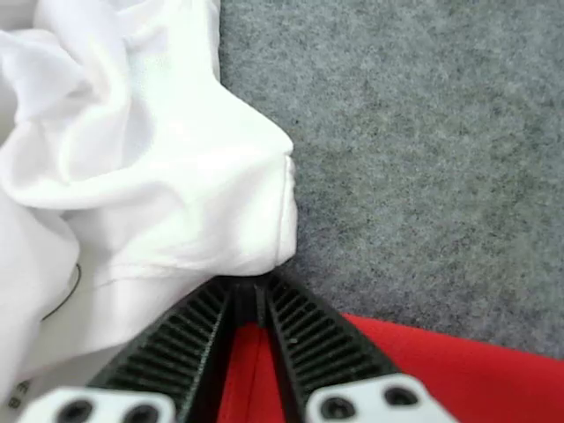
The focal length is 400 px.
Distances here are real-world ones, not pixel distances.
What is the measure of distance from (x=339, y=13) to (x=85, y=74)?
9.9cm

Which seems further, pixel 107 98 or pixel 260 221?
pixel 107 98

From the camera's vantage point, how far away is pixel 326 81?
155mm

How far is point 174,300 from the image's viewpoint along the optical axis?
113 mm

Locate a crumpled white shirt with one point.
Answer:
(133, 158)

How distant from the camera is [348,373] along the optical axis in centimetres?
8.4

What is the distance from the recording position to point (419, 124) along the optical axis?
0.151m

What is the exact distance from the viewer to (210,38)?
0.146 metres

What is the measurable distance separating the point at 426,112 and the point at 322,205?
2.14 inches

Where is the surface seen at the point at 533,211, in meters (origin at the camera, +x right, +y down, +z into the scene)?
(0.094, 0.001, 0.145)

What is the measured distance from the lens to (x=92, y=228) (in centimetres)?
12.2

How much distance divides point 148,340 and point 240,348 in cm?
3.6

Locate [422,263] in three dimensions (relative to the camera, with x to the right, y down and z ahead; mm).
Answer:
(52, 19, 140)

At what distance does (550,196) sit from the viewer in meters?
0.146

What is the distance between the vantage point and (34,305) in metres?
0.098

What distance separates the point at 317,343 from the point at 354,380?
14 mm

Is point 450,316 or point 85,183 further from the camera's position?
point 450,316

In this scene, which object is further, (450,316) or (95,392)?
(450,316)
